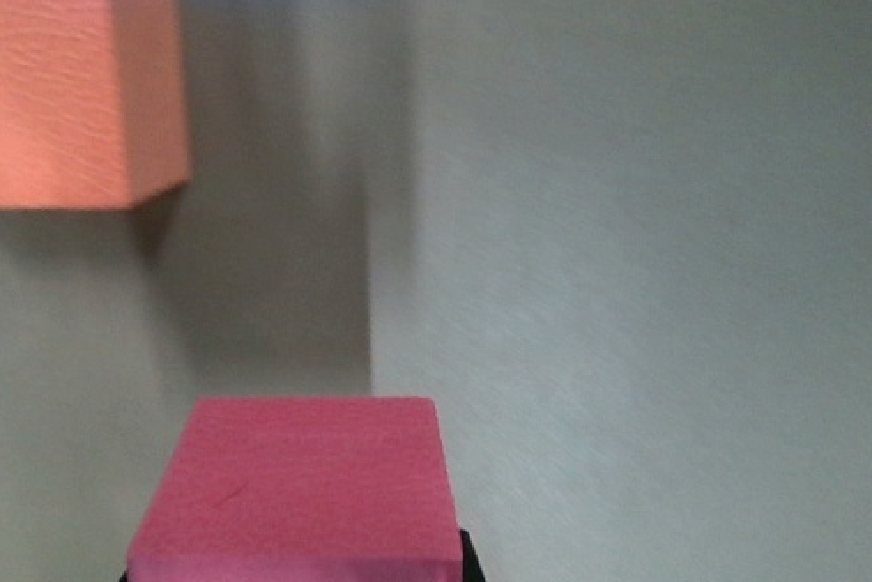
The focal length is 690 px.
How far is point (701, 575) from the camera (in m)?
0.26
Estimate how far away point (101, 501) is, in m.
0.26
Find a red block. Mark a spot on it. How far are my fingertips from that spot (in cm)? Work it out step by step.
Where the fingertips would meet: at (309, 558), depth ≈ 16.4 cm
Red block: at (298, 543), depth ≈ 11.7 cm
Ahead = object depth − fingertip depth = 11.7 − 16.4 = -4.7 cm
Right of the fingertips ≈ 0.1 cm
Down from the fingertips ≈ -2.0 cm
Total distance = √(ahead² + right² + down²) = √((-4.7)² + 0.1² + (-2.0)²) = 5.1 cm
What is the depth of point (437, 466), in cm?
14.1
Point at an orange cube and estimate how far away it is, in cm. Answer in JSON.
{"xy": [25, 85], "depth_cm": 15.8}
